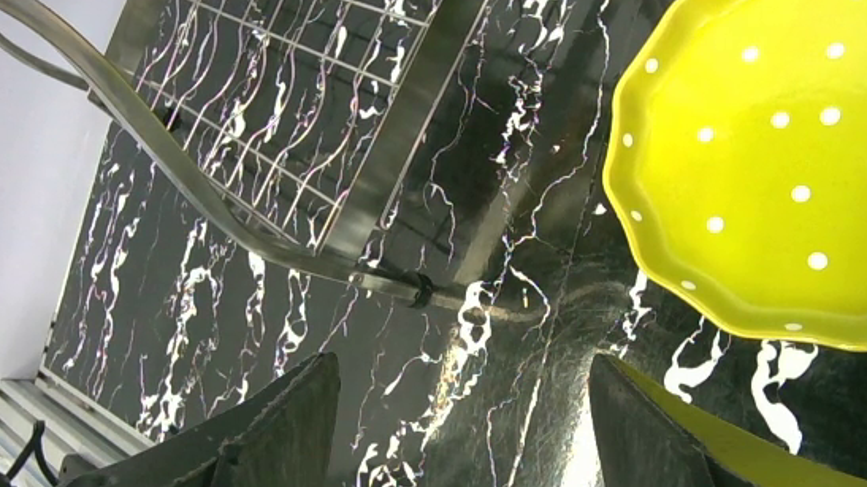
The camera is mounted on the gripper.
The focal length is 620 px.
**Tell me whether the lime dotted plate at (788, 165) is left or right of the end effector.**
Right

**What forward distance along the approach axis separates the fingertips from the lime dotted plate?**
14.4 cm

